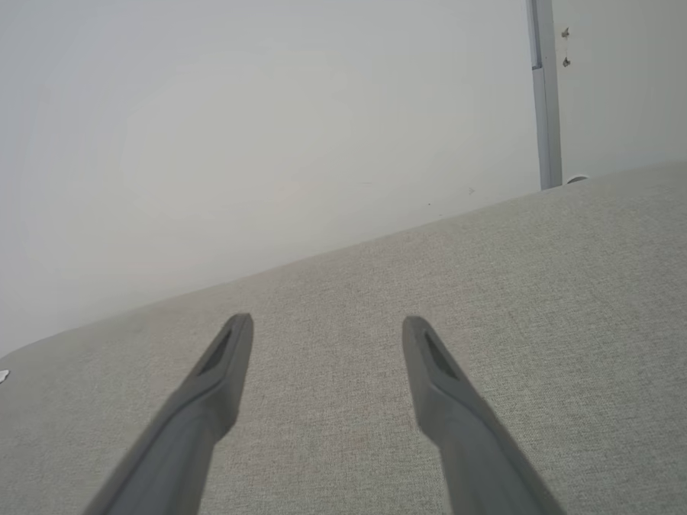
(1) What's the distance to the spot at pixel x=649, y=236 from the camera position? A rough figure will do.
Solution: The spot at pixel x=649, y=236 sits about 30 cm away.
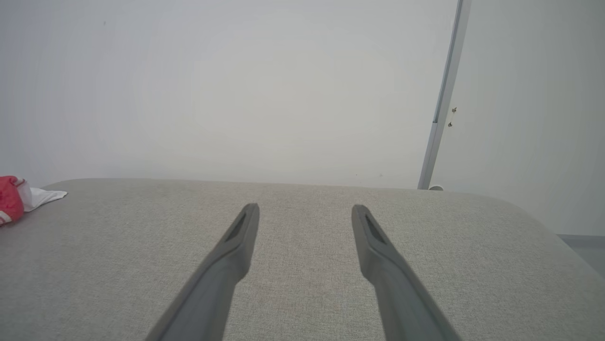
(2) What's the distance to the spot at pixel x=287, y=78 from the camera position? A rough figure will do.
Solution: The spot at pixel x=287, y=78 sits about 54 cm away.
